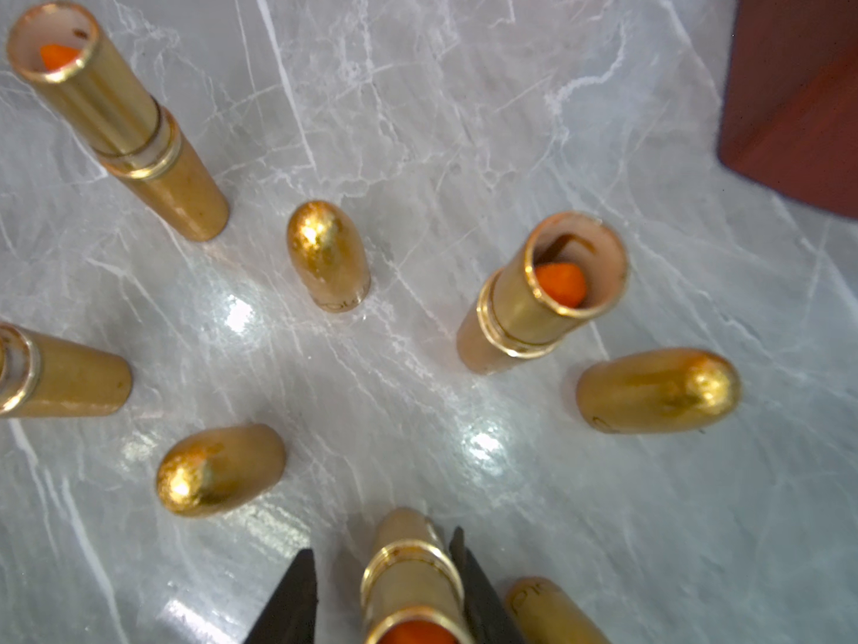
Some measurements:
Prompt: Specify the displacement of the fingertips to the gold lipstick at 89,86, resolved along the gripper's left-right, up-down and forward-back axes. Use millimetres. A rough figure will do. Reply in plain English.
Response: Shift 56 mm to the left, 95 mm up and 23 mm forward.

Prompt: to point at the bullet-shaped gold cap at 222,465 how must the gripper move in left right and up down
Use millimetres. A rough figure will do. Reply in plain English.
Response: Move 35 mm to the left and 29 mm up to align with the bullet-shaped gold cap at 222,465.

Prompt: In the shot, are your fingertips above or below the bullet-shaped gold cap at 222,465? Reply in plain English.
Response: In the shot, the fingertips are below the bullet-shaped gold cap at 222,465.

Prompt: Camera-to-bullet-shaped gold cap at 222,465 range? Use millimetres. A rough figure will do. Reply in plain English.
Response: It's 83 mm away.

